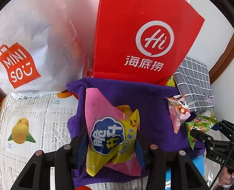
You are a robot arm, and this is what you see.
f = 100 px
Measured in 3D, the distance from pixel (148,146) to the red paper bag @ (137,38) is seventeen centimetres.
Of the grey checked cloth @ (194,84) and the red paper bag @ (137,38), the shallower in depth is the red paper bag.
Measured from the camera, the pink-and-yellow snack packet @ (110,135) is eight centimetres away.
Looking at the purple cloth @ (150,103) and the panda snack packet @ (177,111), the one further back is the purple cloth.
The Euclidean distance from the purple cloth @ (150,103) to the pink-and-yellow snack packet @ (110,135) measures twenty centimetres.
